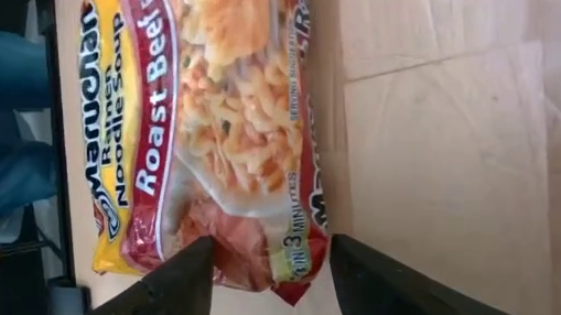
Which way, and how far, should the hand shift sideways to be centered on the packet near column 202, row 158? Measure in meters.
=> Left: 0.020 meters.
